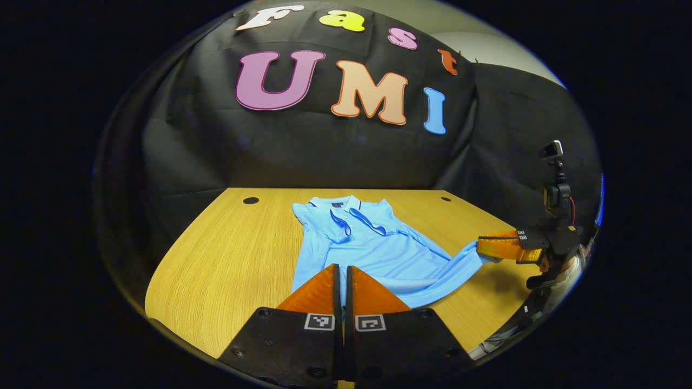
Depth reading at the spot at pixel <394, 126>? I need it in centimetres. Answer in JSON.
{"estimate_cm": 64.4}
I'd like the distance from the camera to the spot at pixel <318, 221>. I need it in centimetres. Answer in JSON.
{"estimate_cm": 42.6}
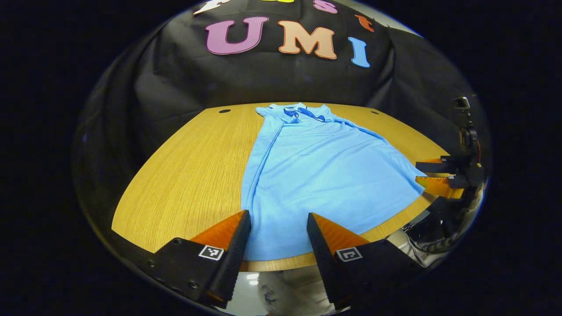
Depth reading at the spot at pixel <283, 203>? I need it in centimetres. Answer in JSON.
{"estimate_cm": 17.6}
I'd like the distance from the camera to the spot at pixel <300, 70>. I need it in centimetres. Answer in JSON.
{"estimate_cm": 58.0}
